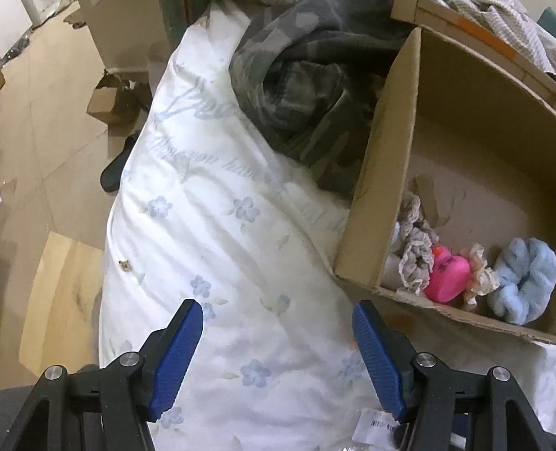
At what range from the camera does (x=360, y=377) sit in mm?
187

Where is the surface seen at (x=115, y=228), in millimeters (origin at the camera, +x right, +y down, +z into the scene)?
(-144, 2, 218)

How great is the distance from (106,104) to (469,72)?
0.875 meters

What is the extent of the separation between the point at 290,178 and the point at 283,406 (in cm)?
18.4

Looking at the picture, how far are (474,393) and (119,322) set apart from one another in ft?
0.727

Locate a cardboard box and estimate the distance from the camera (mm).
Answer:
[390,175], 146 mm

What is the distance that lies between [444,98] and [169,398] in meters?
0.281

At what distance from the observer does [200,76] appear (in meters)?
0.283

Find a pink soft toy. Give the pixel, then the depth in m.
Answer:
(447, 277), 0.186 m

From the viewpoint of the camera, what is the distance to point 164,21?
0.376 m

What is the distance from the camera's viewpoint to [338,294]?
0.206m

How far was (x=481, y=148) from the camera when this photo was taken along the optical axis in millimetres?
238

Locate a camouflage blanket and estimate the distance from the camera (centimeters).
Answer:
(308, 93), 22.4 centimeters

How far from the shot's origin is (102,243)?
69.5 cm

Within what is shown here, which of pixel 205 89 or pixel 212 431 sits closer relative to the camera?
pixel 212 431

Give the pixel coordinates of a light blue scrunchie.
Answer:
(524, 280)

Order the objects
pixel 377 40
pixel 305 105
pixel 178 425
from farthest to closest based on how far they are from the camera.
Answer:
pixel 377 40
pixel 305 105
pixel 178 425

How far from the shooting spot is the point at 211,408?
0.550ft

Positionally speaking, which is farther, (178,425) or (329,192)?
(329,192)

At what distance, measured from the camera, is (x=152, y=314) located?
7.42 inches

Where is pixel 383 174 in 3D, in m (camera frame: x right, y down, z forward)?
(0.064, -0.031, 0.158)
